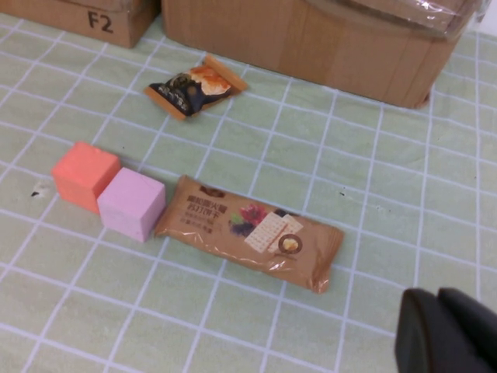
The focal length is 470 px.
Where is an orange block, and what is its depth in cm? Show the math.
Location: (85, 171)
Edges: (70, 201), (96, 147)
Apparent size = √((96 - 70)² + (201 - 147)²) = 60 px
Physical size ≈ 4.7 cm
Distance = focal length × physical size / apparent size = 470 × 4.7 / 60 = 36.8 cm
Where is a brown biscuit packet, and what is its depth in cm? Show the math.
Location: (269, 240)
Edges: (169, 204), (331, 262)
Apparent size = √((331 - 169)² + (262 - 204)²) = 172 px
Physical size ≈ 13.1 cm
Distance = focal length × physical size / apparent size = 470 × 13.1 / 172 = 35.8 cm
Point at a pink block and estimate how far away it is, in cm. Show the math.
Location: (132, 203)
Edges: (103, 191), (159, 216)
Apparent size = √((159 - 103)² + (216 - 191)²) = 61 px
Physical size ≈ 4.5 cm
Distance = focal length × physical size / apparent size = 470 × 4.5 / 61 = 34.7 cm
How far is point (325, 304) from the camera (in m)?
0.346
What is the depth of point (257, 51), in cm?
47.8
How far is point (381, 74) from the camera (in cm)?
45.2
